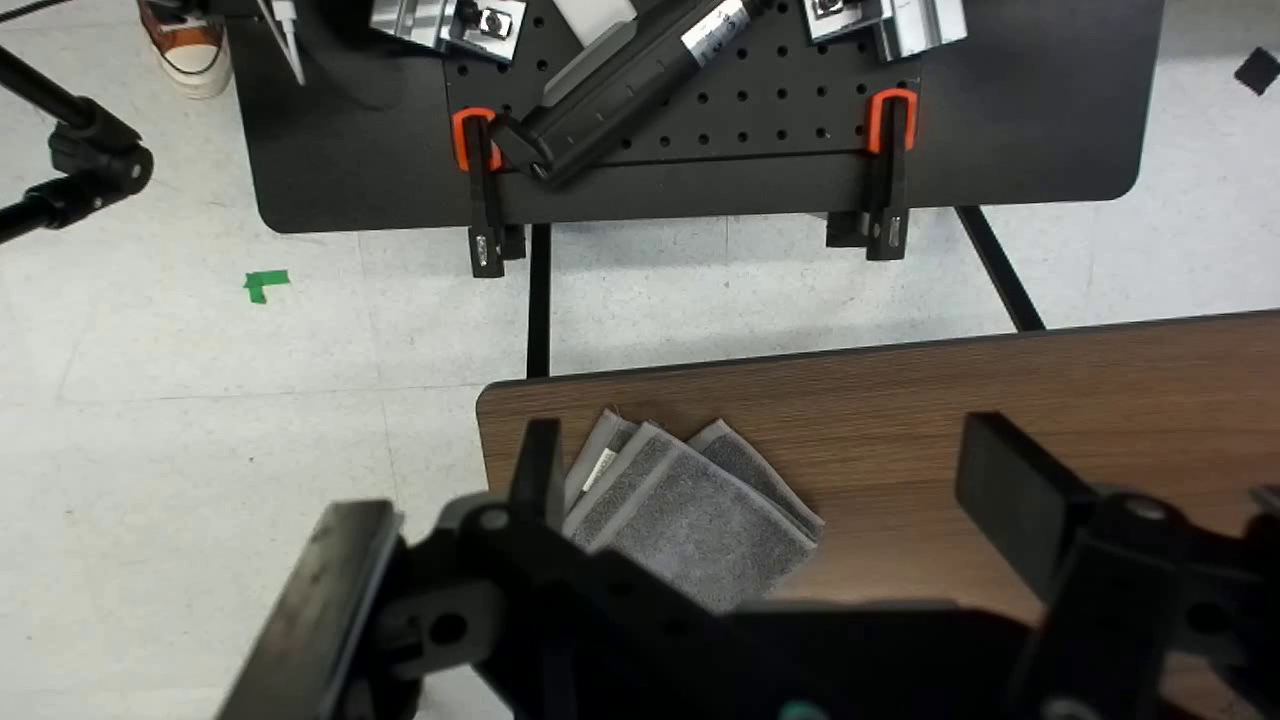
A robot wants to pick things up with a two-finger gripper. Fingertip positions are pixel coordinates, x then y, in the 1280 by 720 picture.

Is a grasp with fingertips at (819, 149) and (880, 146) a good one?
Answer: No

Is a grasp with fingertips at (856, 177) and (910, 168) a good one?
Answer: Yes

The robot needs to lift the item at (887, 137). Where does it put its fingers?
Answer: [[853, 178], [914, 173]]

